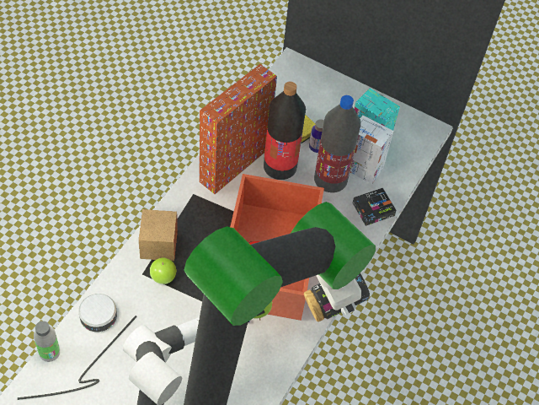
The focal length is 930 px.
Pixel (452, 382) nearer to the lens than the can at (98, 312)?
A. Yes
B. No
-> B
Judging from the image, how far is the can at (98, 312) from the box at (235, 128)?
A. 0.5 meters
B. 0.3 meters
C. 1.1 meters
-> A
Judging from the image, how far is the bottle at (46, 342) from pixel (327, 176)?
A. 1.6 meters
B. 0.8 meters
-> B
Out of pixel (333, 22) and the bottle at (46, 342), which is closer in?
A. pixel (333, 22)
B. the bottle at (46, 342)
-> B
